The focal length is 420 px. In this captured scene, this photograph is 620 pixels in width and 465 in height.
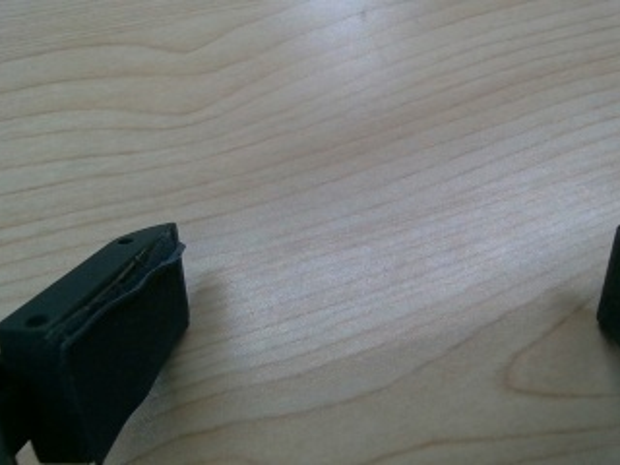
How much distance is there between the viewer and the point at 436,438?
9.0cm

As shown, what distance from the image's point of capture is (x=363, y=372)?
3.83 inches

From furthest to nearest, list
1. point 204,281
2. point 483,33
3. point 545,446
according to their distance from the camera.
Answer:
point 483,33 → point 204,281 → point 545,446

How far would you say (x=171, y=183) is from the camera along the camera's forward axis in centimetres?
12.4

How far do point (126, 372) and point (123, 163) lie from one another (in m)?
0.076

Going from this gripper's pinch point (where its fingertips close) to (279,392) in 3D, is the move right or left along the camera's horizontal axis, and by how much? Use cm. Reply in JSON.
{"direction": "left", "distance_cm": 2.7}

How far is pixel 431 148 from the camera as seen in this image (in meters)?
0.121

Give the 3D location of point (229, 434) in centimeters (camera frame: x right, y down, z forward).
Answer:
(-1.8, 4.5, 9.5)

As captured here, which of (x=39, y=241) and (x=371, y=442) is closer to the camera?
(x=371, y=442)

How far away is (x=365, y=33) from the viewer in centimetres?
14.1

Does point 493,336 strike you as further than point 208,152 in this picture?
No

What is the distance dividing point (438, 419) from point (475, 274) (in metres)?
0.036

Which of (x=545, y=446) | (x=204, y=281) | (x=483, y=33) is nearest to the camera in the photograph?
(x=545, y=446)

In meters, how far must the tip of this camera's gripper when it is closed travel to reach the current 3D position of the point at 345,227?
0.011

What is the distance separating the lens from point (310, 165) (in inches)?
4.80

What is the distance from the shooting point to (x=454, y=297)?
102 millimetres

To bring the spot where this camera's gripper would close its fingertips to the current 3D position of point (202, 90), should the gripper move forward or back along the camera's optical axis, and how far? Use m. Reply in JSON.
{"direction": "forward", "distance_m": 0.027}

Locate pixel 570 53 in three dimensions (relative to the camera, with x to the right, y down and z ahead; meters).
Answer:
(0.086, -0.059, 0.130)

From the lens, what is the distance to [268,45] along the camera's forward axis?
143 millimetres

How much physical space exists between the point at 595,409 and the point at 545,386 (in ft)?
0.038

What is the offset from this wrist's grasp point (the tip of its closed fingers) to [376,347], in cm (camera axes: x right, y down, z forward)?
(-0.4, 2.5, -1.1)

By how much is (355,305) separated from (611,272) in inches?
2.20

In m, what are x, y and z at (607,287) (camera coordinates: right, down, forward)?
(0.060, 0.011, 0.080)

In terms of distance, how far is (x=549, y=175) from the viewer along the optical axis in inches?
4.46

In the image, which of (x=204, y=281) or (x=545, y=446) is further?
(x=204, y=281)

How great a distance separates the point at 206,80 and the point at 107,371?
10.1 centimetres
